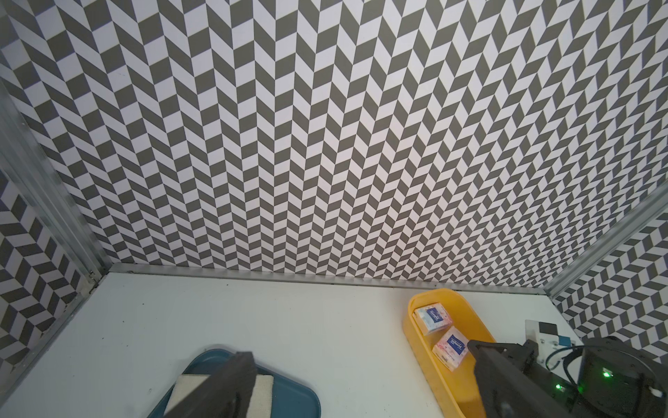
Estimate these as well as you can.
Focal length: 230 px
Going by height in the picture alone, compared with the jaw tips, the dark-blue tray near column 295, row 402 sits lower.
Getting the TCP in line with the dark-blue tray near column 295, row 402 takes 9 cm left and 34 cm down.
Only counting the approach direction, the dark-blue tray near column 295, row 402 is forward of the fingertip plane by 15 cm.
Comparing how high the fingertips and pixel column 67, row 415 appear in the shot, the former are higher.
